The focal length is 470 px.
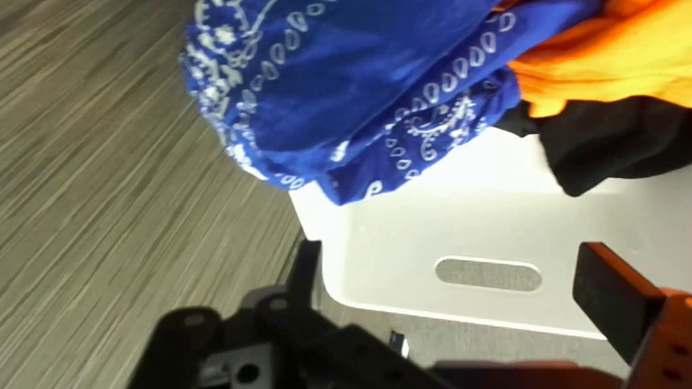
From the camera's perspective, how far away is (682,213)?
12.80 inches

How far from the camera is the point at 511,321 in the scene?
44.5cm

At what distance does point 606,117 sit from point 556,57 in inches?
4.14

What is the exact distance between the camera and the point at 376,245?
0.542 m

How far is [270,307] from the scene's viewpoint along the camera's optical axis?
0.375 ft

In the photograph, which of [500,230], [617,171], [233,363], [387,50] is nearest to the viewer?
[233,363]

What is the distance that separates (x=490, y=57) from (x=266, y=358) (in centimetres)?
18.6

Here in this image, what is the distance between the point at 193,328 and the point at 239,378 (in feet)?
0.063

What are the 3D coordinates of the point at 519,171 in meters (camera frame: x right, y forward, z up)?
(0.171, 0.458, 0.023)

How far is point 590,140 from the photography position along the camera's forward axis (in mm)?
355

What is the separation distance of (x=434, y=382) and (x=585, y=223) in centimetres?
39.4

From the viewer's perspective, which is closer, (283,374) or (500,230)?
(283,374)

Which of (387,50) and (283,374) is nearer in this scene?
(283,374)

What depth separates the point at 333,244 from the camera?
520 millimetres

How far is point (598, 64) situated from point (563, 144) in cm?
13.8

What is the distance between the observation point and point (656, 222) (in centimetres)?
35.2

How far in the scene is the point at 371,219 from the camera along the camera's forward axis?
0.564 m

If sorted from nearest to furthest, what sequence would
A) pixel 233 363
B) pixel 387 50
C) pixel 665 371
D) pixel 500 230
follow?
1. pixel 665 371
2. pixel 233 363
3. pixel 387 50
4. pixel 500 230

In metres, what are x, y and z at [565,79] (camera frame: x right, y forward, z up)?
(0.125, 0.266, 0.066)

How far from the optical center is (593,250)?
0.148 m

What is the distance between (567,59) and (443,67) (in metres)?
0.077

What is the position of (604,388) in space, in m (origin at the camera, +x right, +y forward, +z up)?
(0.049, 0.088, -0.037)
